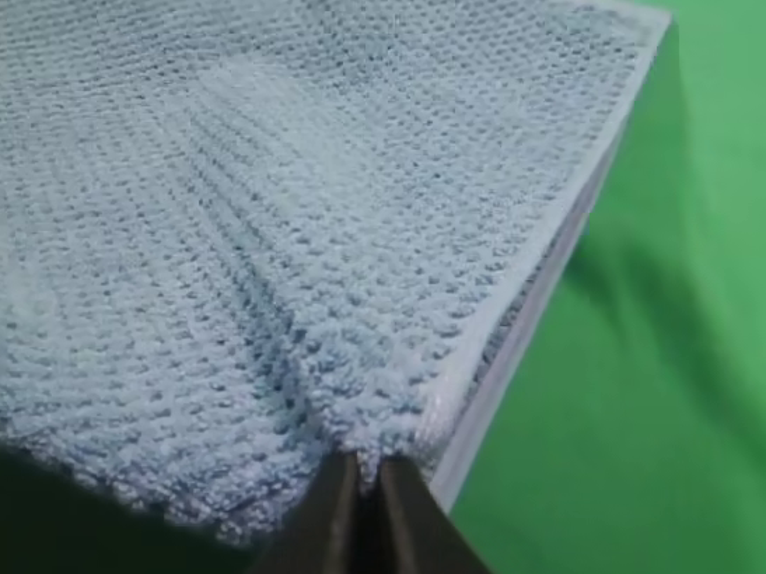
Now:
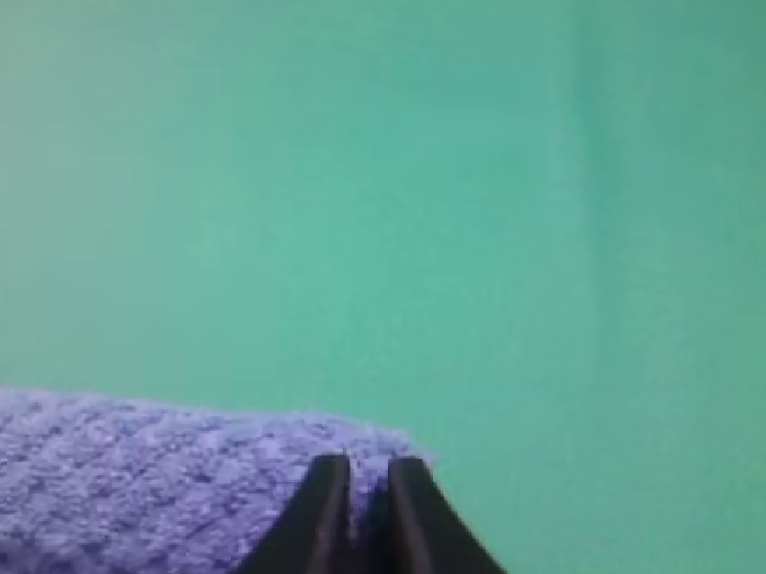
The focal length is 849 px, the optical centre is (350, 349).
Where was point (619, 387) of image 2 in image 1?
out of view
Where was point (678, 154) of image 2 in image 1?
out of view
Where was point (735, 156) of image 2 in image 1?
out of view
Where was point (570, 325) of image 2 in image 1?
out of view
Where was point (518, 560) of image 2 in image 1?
out of view
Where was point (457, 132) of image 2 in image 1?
out of view
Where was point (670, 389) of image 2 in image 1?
out of view
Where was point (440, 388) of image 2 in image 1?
out of view
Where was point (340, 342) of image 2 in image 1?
out of view
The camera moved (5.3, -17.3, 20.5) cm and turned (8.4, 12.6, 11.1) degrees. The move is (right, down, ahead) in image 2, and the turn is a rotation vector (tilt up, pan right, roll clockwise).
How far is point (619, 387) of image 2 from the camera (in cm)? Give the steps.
In image 1: out of view, so can't triangulate
Estimated depth ≈ 26.0 cm
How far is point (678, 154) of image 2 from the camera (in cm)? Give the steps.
In image 1: out of view, so can't triangulate
Estimated depth ≈ 30.5 cm
